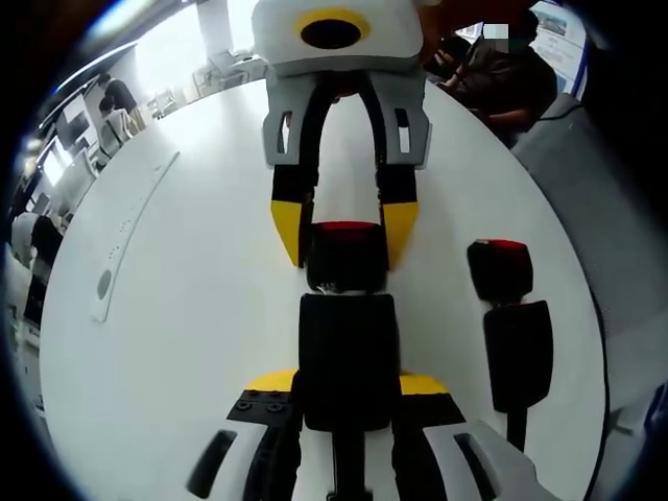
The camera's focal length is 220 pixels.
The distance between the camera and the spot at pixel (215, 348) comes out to 0.123m.
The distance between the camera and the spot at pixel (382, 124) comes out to 0.106m.
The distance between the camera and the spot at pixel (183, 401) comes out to 0.103m.
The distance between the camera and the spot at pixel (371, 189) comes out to 0.188m.
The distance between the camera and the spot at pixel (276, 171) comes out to 0.124m.
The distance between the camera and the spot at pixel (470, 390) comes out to 0.110m.
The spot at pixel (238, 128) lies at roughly 0.263m from the camera.
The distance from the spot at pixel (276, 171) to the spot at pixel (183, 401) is 0.170m.
